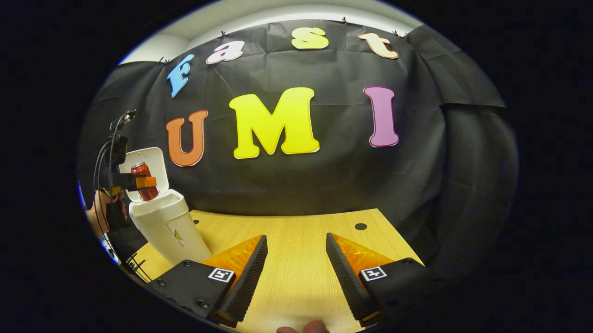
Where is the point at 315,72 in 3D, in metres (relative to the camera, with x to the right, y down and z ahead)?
(0.079, -0.481, 0.503)

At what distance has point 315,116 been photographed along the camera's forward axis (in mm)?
537

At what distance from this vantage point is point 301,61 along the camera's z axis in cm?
49.6

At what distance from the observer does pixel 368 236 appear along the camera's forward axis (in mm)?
496

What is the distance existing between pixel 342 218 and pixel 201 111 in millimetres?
888

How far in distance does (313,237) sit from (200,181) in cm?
59.8

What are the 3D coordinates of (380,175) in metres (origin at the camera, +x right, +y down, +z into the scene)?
(0.385, 0.024, 0.604)

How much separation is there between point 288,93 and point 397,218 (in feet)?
2.978

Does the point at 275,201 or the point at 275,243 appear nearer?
the point at 275,243

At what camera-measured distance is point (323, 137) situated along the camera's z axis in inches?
21.88

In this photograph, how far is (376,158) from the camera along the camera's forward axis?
57.3 centimetres

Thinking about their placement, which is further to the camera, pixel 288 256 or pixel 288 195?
pixel 288 195

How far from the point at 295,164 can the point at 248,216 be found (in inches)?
16.06

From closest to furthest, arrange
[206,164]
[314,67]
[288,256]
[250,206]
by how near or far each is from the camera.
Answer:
[288,256]
[314,67]
[206,164]
[250,206]

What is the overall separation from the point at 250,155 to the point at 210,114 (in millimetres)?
301

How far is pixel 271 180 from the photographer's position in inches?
24.31

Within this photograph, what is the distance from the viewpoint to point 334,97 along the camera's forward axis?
51.8 centimetres

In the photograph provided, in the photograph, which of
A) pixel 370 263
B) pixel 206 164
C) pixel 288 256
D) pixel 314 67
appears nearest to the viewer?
pixel 370 263

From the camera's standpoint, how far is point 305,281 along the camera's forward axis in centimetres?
31.6

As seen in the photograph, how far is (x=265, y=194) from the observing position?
25.32 inches

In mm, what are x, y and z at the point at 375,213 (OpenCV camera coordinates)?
(402, 249, 658)

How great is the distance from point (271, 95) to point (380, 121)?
0.469 meters

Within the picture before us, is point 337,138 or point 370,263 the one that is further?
point 337,138
